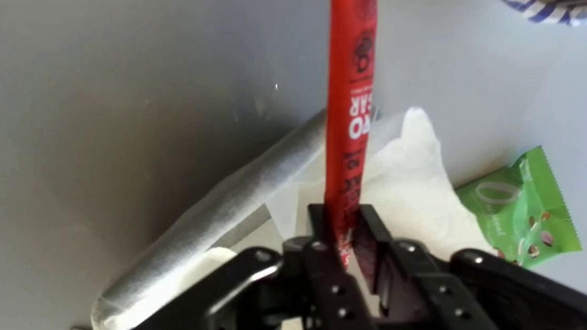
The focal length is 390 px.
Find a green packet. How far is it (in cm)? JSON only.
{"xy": [523, 207], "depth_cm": 30.2}
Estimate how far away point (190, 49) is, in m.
0.259
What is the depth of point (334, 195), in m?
0.148
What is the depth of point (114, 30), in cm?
24.9
